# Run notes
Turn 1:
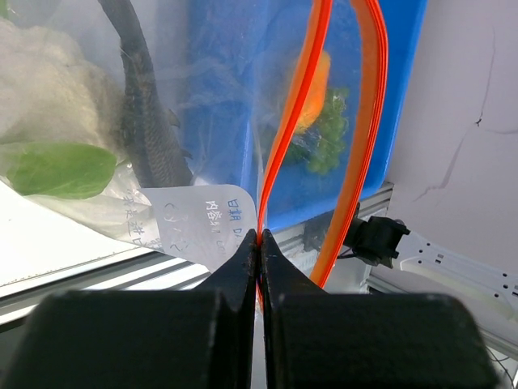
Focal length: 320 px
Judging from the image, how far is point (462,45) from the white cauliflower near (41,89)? 0.823 m
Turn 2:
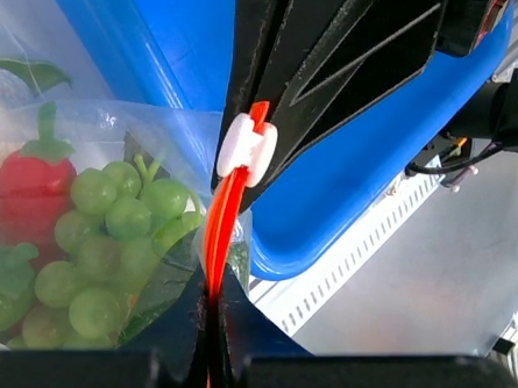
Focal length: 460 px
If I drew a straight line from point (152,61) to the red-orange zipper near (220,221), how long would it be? 0.110 m
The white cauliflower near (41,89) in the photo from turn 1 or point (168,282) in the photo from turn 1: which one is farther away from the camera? point (168,282) in the photo from turn 1
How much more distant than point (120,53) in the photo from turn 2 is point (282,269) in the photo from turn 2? 0.074 m
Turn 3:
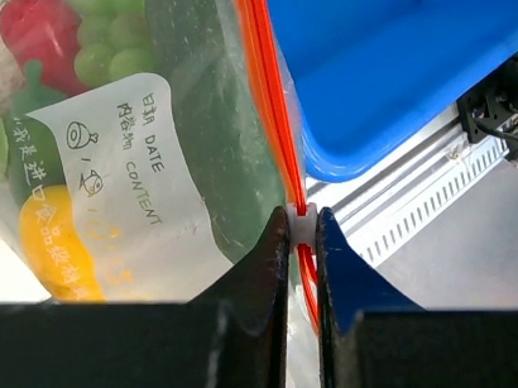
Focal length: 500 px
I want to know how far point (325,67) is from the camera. 0.423 m
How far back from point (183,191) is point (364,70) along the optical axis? 0.215 m
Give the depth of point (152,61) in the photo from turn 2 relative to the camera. 0.200 m
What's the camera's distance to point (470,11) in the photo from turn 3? 0.422 m
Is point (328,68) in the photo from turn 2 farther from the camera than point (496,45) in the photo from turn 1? no
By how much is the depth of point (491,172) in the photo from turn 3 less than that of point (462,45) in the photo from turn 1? 0.129 m
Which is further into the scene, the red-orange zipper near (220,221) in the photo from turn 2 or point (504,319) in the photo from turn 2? point (504,319) in the photo from turn 2
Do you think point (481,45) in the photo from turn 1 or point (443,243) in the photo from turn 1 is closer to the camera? point (481,45) in the photo from turn 1
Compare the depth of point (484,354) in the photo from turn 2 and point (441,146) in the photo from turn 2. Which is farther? point (484,354) in the photo from turn 2
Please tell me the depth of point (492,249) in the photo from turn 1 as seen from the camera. 0.738 m
